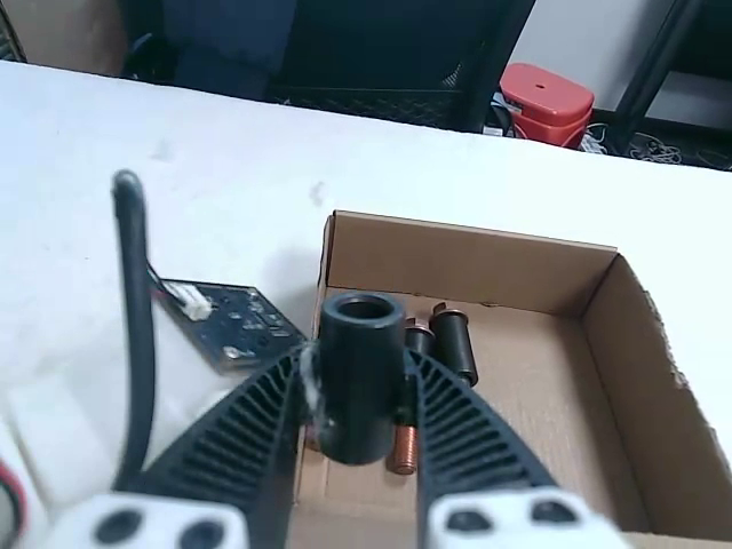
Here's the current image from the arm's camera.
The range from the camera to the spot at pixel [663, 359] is 23.7 centimetres.
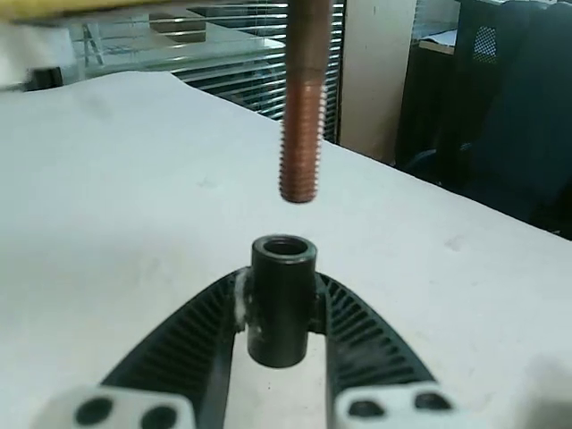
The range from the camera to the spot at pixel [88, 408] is 7.1 centimetres.
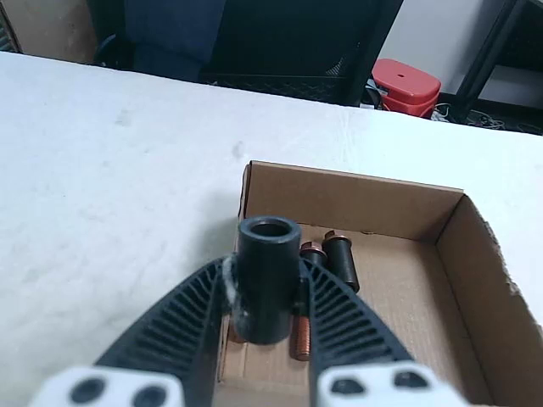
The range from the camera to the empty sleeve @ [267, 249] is 11.3 centimetres.
